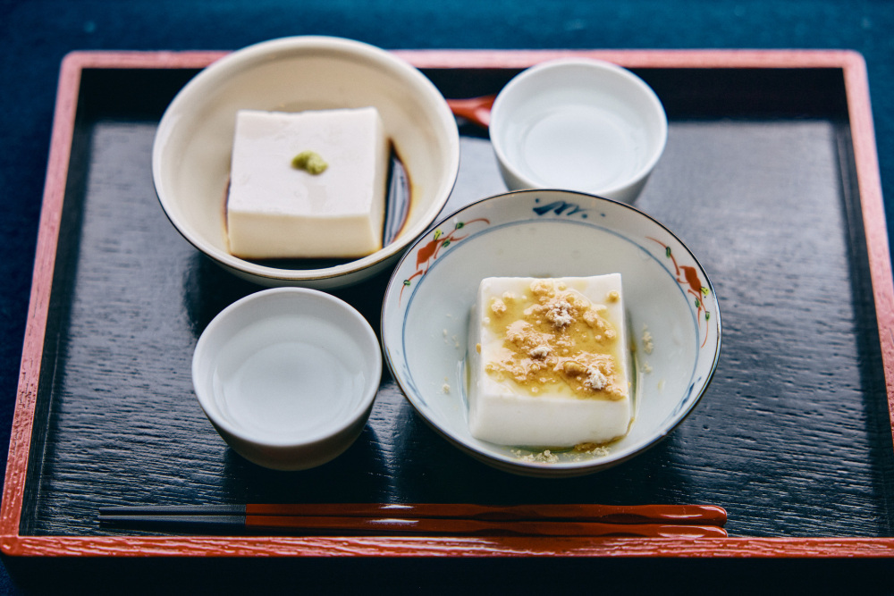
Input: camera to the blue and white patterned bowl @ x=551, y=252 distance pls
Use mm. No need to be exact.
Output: 406 millimeters
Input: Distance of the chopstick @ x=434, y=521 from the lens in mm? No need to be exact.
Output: 373 millimeters
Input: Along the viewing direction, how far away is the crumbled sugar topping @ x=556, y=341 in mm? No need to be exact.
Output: 379 millimeters
